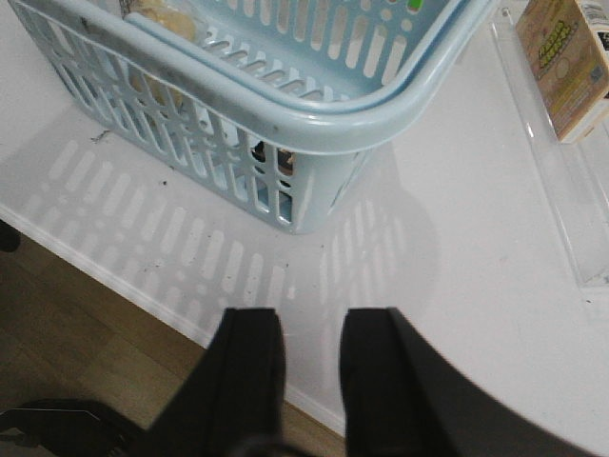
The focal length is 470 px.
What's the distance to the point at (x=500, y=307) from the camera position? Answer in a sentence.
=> Seen from the camera, the point at (x=500, y=307) lies at a depth of 37.0 cm.
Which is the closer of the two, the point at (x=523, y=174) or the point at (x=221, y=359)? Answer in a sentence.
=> Of the point at (x=523, y=174) and the point at (x=221, y=359), the camera is closer to the point at (x=221, y=359).
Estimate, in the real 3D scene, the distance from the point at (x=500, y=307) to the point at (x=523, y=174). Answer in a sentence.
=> From the point at (x=500, y=307) to the point at (x=523, y=174) it is 13.3 cm.
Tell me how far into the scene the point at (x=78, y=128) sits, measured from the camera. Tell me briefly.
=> The point at (x=78, y=128) is at a depth of 41.5 cm.
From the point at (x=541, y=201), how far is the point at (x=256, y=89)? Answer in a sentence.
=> A string stretched from the point at (x=541, y=201) to the point at (x=256, y=89) would measure 31.7 cm.
